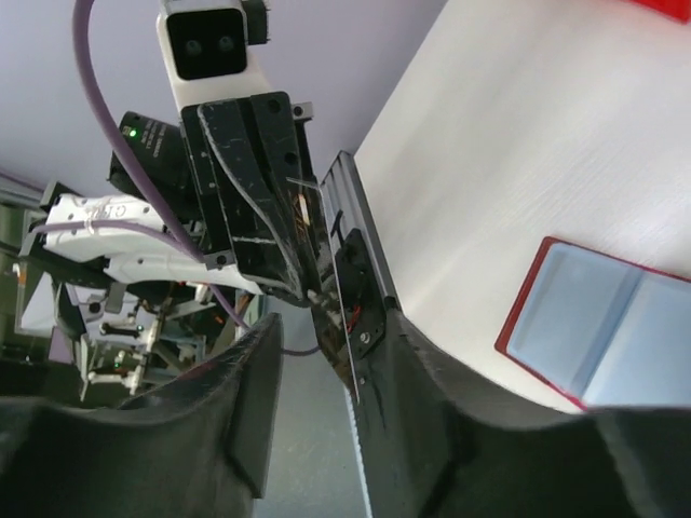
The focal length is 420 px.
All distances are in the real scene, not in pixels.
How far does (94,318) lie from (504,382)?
2.992 feet

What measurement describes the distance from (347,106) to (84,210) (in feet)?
1.51

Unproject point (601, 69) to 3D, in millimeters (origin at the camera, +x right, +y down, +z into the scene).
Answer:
(207, -156, 337)

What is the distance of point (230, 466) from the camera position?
0.351ft

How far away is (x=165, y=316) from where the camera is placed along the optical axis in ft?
9.75

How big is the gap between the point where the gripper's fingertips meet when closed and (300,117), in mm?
156

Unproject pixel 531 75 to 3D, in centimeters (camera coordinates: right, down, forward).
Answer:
(18.0, -18.1, 40.5)

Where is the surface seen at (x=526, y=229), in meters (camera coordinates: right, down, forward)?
(0.157, -0.029, 0.367)

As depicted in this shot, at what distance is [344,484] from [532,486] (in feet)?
1.66

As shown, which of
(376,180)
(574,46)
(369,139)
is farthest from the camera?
(369,139)

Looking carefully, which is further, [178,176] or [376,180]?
[376,180]

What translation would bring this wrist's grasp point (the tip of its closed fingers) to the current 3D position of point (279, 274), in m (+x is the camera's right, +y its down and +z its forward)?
(-0.031, -0.014, 0.076)

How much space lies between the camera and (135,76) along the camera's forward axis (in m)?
0.64

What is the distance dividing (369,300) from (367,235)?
0.10 meters

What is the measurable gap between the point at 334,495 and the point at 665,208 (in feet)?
1.54

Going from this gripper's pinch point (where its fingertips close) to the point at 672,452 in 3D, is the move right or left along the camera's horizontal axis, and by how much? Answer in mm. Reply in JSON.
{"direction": "right", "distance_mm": 35}

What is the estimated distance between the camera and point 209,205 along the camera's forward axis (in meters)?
0.25

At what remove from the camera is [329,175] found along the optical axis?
808mm

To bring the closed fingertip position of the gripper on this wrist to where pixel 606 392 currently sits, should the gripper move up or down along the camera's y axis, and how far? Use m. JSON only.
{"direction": "down", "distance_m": 0.063}

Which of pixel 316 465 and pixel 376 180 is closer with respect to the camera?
pixel 316 465

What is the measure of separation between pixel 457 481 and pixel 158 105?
73.0 centimetres

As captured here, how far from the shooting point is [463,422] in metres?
0.09

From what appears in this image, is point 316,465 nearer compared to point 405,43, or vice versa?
point 316,465

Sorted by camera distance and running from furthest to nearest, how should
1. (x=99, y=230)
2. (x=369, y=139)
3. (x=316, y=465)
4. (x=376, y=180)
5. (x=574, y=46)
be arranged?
(x=369, y=139), (x=376, y=180), (x=316, y=465), (x=99, y=230), (x=574, y=46)

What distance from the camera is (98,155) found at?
0.72m

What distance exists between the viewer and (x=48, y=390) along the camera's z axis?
3478 millimetres

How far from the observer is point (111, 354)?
10.977 ft
